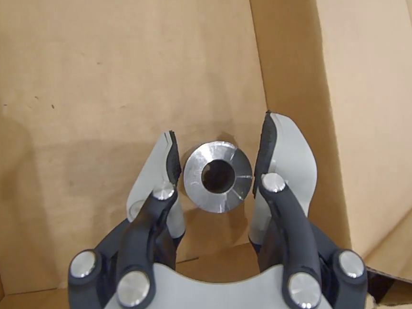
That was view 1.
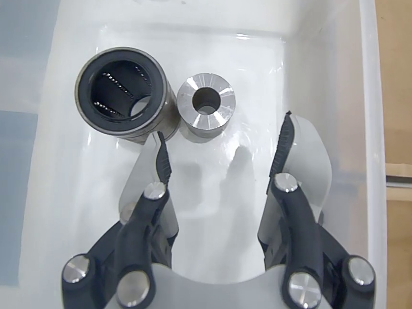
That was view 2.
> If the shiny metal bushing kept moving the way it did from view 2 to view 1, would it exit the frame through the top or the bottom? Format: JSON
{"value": "the bottom"}
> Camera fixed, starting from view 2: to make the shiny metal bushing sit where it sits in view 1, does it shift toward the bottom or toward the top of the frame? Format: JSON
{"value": "toward the bottom"}
